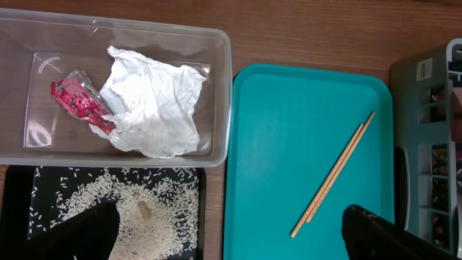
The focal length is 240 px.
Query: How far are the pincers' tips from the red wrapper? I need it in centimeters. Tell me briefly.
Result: 34.8 centimeters away.
